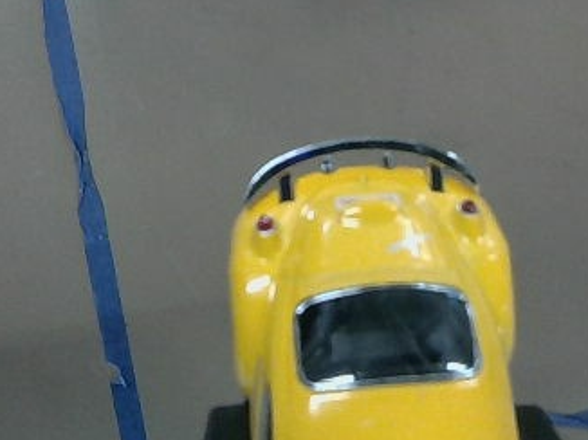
The surface at column 204, row 85 sits 32 cm from the camera.
The camera's distance to the surface at column 220, row 276 comes out to 33 cm.
The z-distance from the camera to the surface at column 195, row 60 is 32 cm.
The surface at column 211, row 49 sits 32 cm from the camera.
